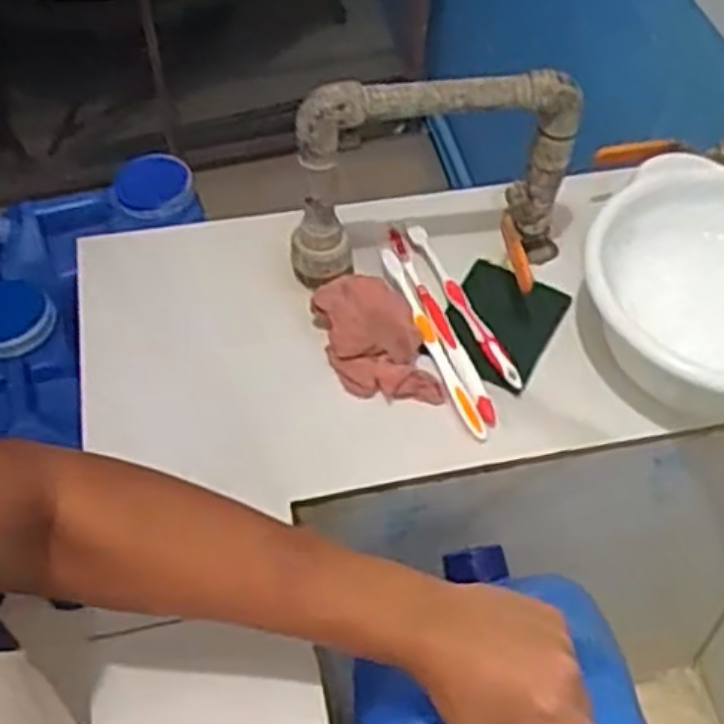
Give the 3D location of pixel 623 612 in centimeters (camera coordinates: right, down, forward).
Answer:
(24.3, 23.4, 86.7)

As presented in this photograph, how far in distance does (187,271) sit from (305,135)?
19.4 cm

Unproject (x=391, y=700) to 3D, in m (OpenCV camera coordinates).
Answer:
(0.017, 0.200, 0.553)

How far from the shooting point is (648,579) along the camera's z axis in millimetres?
822

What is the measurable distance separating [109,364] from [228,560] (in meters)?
0.35

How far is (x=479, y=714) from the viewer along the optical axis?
18.17 inches

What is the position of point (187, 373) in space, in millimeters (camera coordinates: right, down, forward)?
(-140, 9, 755)

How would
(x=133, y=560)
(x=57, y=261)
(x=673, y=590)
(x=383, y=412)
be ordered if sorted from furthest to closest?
(x=57, y=261) > (x=673, y=590) > (x=383, y=412) > (x=133, y=560)

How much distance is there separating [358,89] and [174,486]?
287mm

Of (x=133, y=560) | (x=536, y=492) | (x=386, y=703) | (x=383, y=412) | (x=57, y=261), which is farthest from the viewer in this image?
(x=57, y=261)

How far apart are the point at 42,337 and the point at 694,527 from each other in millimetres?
913

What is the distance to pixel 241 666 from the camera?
1.819 ft

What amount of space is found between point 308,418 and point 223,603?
27.6cm

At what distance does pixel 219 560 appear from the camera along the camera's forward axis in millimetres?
458

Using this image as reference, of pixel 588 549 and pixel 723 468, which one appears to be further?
pixel 588 549

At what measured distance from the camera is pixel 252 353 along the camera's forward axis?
2.448ft

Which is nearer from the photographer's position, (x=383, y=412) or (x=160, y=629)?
(x=160, y=629)

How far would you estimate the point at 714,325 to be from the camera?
0.63 meters

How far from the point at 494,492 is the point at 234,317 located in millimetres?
254

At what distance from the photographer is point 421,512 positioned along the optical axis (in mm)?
651

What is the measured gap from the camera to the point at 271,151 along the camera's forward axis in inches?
81.12

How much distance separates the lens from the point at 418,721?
54.6cm

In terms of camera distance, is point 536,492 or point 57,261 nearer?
point 536,492
